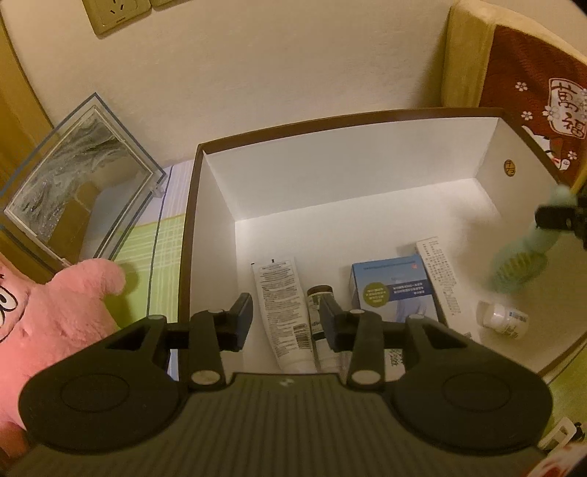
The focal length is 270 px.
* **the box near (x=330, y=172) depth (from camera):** 278 millimeters
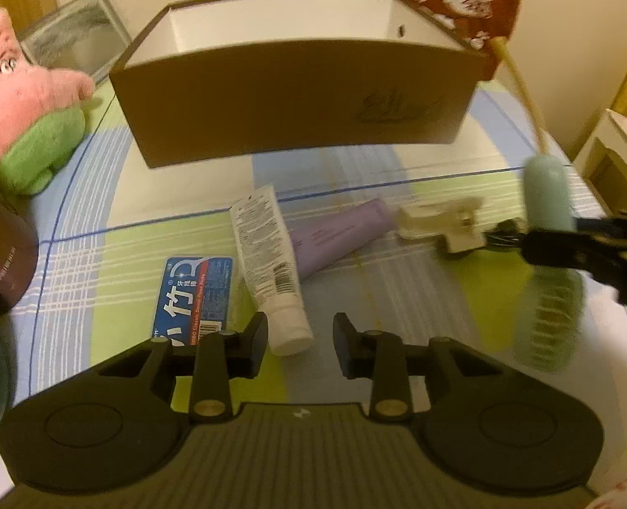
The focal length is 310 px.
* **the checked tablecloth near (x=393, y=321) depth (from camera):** 214 millimeters
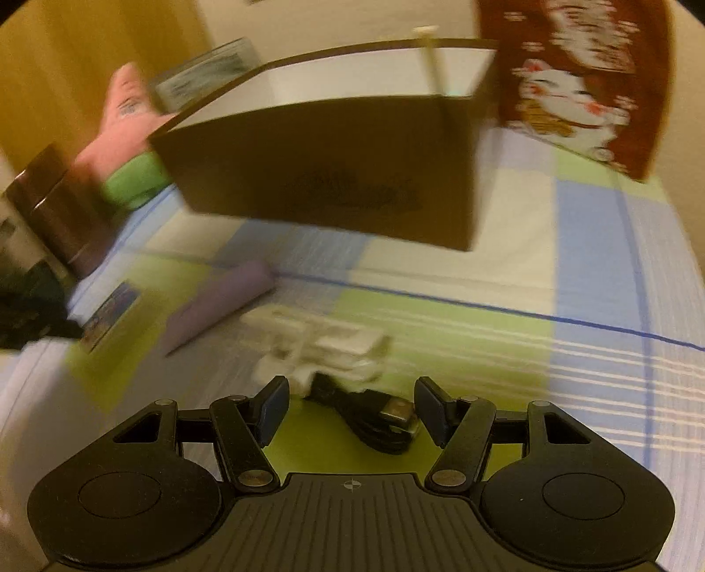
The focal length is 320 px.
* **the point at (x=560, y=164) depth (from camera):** 279 millimeters
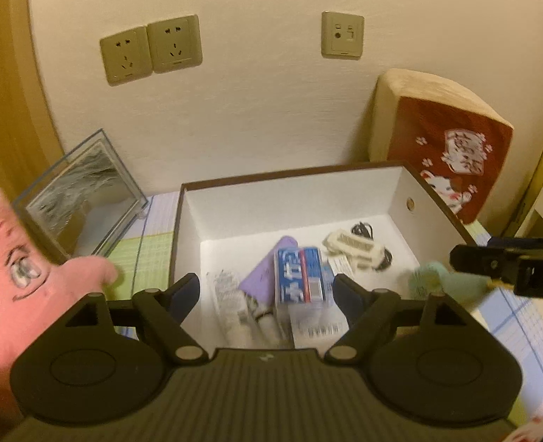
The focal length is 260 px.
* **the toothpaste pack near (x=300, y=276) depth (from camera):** 284 millimeters
